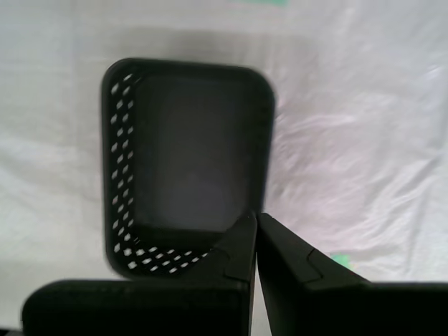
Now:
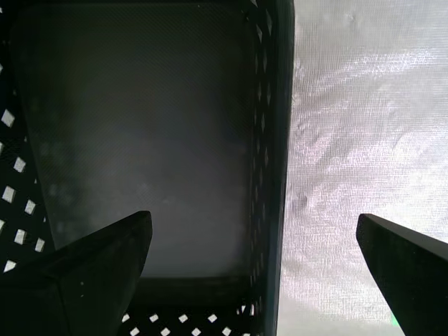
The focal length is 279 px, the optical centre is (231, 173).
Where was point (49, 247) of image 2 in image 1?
[134, 203]
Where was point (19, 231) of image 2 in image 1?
[127, 190]
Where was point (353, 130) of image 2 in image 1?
[310, 153]
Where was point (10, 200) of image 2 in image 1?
[125, 172]
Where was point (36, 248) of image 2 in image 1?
[128, 203]
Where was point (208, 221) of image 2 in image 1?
[226, 197]
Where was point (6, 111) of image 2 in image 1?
[130, 126]
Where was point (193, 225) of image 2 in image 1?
[217, 198]
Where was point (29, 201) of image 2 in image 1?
[132, 174]
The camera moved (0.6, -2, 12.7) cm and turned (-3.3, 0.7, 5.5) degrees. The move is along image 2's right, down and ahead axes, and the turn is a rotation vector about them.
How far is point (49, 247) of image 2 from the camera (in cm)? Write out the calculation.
In image 1: (134, 203)
Lens distortion: small
With the camera's turn undone = (134, 203) rotated by (3.3, -0.7, -5.5) degrees = (133, 196)
Disparity in x = 133 − 49 = 84 px
Pixels from centre = 133 − 231 = -98 px
Depth = (focal length × move right − pixels from centre × move ahead) ÷ disparity = (279 × 0.6 − (-98) × 12.7) ÷ 84 = (167.4 − (-1244.6)) ÷ 84 = 1412 ÷ 84 = 16.8 cm
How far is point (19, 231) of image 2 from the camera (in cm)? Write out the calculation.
In image 1: (127, 190)
Lens distortion: small
With the camera's turn undone = (127, 190) rotated by (3.3, -0.7, -5.5) degrees = (125, 184)
Disparity in x = 125 − 19 = 106 px
Pixels from centre = 125 − 231 = -106 px
Depth = (focal length × move right − pixels from centre × move ahead) ÷ disparity = (279 × 0.6 − (-106) × 12.7) ÷ 106 = (167.4 − (-1346.2)) ÷ 106 = 1513.6 ÷ 106 = 14.3 cm
